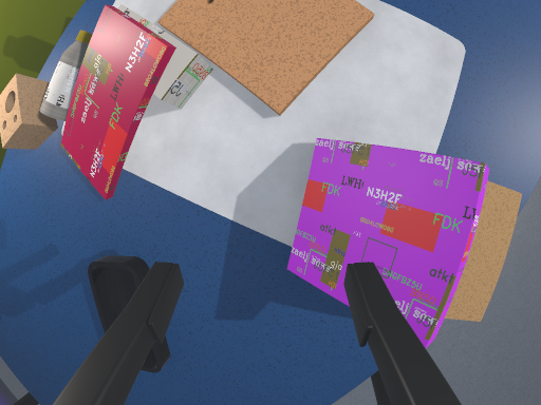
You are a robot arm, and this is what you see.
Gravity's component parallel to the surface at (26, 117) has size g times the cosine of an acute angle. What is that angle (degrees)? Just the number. 1
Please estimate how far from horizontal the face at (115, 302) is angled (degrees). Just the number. 1
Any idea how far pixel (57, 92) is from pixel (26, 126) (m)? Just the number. 0.059
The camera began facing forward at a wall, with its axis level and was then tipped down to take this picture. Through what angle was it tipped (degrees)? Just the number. 80
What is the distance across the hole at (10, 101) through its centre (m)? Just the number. 0.029
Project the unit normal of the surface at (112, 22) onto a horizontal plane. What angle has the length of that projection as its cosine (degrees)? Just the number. 71
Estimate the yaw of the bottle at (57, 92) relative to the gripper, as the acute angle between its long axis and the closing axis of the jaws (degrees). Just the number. 62
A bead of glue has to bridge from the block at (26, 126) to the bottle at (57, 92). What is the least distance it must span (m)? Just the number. 0.010
